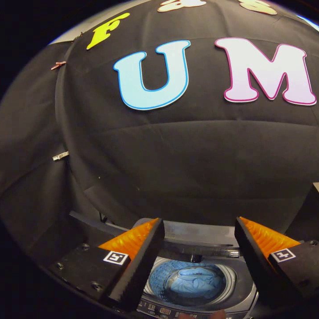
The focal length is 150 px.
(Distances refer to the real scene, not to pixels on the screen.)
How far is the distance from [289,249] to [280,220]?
2.444 feet

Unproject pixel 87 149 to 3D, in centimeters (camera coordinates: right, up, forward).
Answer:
(-40.5, 6.4, 72.8)

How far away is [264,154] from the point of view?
1.332 ft

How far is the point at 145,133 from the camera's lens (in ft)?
1.805

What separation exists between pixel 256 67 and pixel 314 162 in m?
0.477

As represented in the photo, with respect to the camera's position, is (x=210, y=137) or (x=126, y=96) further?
(x=126, y=96)

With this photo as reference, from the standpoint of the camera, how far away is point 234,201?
53.9cm

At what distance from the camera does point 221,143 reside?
45.7 centimetres

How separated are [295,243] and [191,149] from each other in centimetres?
47.1

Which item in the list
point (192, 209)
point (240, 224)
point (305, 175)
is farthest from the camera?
point (192, 209)

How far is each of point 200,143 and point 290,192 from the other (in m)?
0.460

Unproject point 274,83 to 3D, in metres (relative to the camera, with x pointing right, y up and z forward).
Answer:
(0.338, 0.300, 0.295)

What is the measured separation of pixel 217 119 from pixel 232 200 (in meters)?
0.395

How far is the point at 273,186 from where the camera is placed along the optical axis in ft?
1.425

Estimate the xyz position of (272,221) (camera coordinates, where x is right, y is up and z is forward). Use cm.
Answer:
(54.8, -36.9, 50.7)

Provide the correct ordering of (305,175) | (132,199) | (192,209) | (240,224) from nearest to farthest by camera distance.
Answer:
(240,224), (305,175), (192,209), (132,199)

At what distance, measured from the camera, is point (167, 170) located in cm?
58.7

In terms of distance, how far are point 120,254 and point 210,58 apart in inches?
21.82

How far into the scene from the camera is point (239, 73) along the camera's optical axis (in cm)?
33.4

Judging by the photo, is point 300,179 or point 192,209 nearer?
point 300,179

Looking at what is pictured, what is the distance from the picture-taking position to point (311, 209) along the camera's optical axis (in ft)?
0.344

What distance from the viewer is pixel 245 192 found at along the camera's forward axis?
49.8cm

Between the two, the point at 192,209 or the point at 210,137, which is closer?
the point at 210,137
